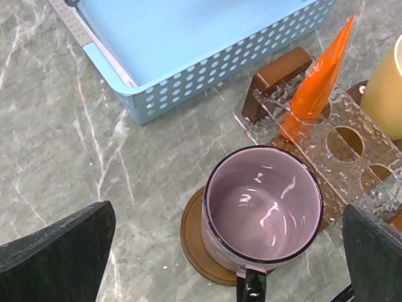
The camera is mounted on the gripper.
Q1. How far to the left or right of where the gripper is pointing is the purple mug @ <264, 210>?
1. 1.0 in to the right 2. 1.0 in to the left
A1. 1.

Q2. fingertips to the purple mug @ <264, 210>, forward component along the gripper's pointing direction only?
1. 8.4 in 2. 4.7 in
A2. 2.

